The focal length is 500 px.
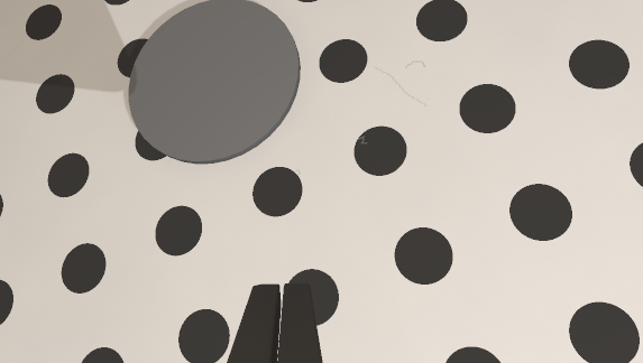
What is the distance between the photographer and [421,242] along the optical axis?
0.657 feet

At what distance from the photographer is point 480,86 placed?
0.213 m

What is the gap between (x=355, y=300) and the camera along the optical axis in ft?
0.653

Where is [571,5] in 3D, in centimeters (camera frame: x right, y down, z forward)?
(10.8, -7.6, 21.5)

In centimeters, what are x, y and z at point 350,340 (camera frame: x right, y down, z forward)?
(1.1, 6.2, 19.5)

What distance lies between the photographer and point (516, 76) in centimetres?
21.1

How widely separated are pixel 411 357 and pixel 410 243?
0.142 ft

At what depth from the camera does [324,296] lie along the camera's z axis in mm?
202

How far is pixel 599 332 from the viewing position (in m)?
0.178

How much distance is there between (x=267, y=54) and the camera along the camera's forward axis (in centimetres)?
23.5

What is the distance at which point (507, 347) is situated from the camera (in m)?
0.183

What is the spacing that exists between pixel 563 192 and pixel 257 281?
0.127m
